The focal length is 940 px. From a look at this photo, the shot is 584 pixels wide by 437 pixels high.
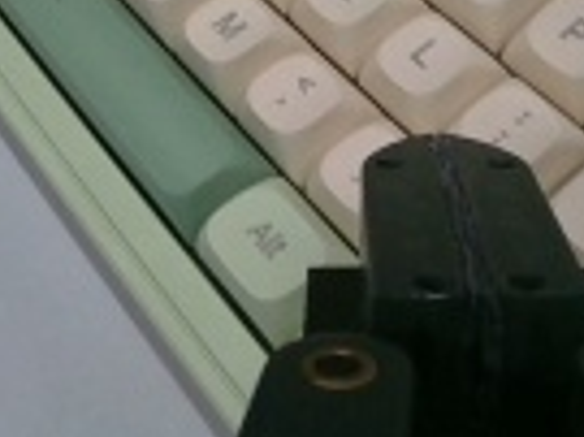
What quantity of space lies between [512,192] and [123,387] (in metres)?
0.10

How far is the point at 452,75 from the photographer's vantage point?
141 millimetres

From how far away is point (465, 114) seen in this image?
13.8cm

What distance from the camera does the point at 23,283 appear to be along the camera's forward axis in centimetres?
17.9

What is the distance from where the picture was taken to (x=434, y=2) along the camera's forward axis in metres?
0.15

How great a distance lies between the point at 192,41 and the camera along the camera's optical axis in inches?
6.17

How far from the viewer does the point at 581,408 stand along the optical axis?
6.7cm

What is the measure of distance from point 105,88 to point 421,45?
0.176 ft

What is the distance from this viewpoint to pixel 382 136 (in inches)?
5.57

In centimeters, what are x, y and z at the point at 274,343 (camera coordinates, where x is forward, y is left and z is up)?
(13.5, 0.2, -1.8)

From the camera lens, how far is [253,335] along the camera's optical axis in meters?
0.14

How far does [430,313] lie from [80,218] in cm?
9.6

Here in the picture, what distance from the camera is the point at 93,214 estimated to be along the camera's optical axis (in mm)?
157

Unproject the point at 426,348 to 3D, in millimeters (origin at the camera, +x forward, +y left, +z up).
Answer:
(74, -11, -10)

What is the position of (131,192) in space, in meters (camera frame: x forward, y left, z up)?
(0.154, 0.026, 0.004)

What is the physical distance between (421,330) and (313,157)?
7.3 cm

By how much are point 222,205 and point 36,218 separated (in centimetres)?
5.6
